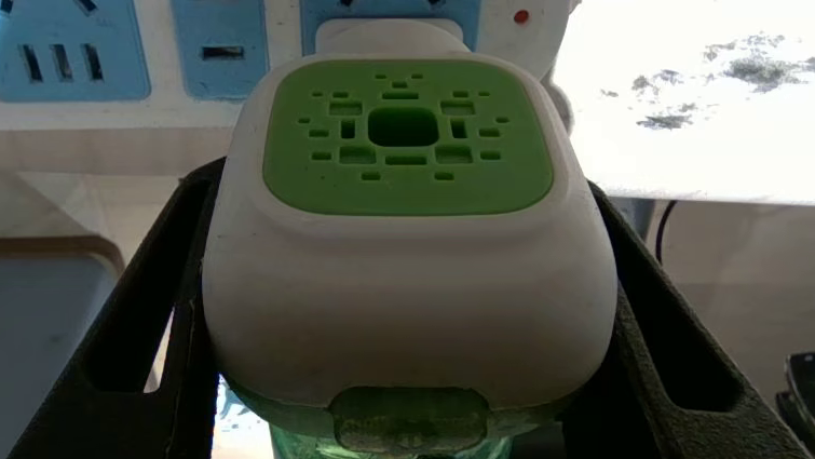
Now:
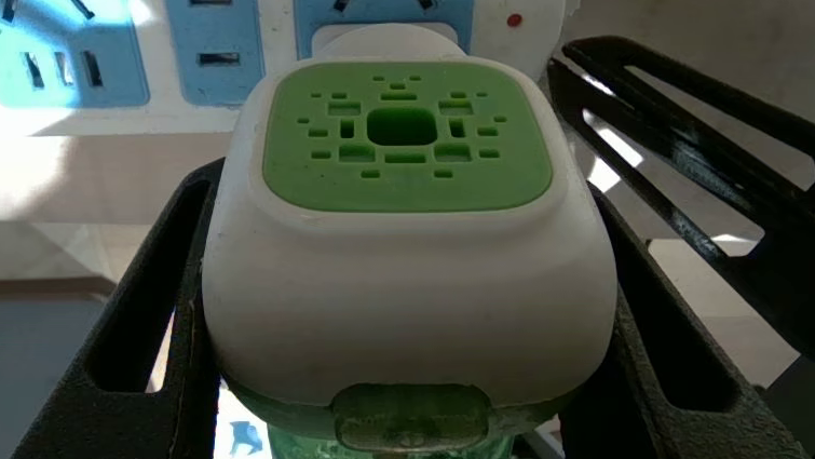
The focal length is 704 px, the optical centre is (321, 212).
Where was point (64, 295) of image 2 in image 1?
[60, 254]
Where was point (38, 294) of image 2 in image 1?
[32, 253]
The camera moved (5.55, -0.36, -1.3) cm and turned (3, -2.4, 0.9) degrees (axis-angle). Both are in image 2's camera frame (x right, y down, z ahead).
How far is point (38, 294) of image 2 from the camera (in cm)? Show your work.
Match in image 1: (32, 253)
Lens distortion: small
With the camera's turn undone = (32, 253) rotated by (-3, 2.4, -0.9) degrees = (66, 293)
Disparity in x = 66 - 38 = 28 px
Pixels from centre = 66 - 321 = -255 px
Depth = (focal length * move right - pixels from centre * move ahead) / disparity = (704 * 5.55 - (-255) * (-1.3)) / 28 = (3907.2 - 331.5) / 28 = 3575.7 / 28 = 127.7 cm
